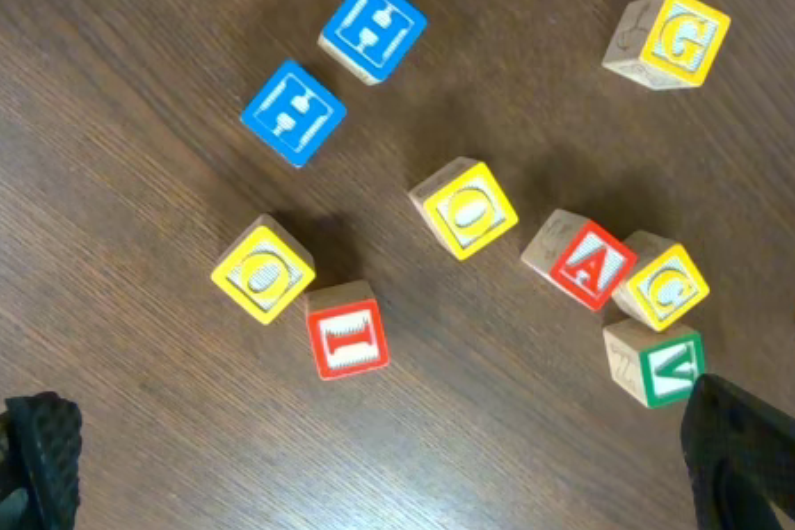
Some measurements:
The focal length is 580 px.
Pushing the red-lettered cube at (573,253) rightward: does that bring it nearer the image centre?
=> no
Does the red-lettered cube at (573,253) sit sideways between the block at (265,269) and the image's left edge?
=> no
